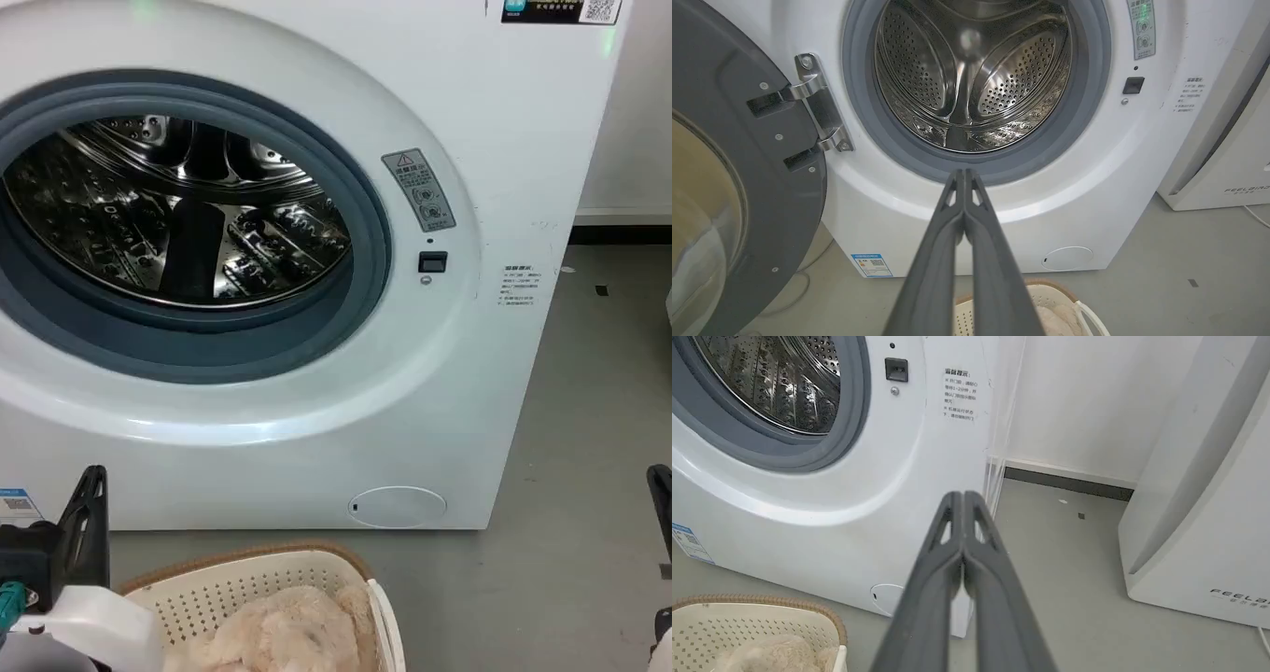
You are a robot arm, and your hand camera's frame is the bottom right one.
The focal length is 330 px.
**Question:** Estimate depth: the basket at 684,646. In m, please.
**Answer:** 0.493

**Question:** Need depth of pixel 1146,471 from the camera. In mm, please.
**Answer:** 675

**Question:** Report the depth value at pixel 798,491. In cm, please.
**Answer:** 46.6

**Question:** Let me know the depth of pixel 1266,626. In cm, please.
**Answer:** 64.2

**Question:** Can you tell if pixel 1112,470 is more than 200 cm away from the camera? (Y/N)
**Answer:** N

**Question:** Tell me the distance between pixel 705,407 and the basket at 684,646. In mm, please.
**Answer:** 370

